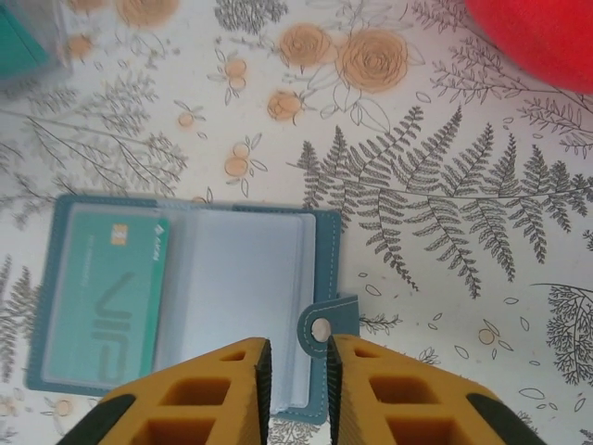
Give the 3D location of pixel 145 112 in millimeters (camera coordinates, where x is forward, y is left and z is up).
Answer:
(216, 91, 65)

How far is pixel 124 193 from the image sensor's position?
0.684ft

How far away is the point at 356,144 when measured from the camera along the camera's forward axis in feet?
0.659

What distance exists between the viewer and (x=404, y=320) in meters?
0.183

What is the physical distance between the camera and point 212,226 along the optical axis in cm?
19.4

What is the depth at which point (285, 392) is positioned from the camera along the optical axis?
0.179 meters

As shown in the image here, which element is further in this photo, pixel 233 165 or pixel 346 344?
pixel 233 165

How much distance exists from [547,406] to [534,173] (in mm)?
114

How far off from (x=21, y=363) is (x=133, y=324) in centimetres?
7.1

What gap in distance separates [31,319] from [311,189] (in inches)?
6.76

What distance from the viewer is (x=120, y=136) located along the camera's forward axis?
0.215 m

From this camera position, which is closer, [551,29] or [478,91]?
[551,29]

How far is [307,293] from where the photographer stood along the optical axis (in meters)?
0.184

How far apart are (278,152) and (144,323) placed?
0.377ft

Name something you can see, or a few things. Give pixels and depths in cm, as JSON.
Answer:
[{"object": "teal card", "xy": [107, 300], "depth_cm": 19.2}]

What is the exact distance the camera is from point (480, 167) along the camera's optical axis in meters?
0.193

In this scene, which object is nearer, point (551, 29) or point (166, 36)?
point (551, 29)

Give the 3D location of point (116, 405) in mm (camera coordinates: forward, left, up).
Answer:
(60, 30, -31)
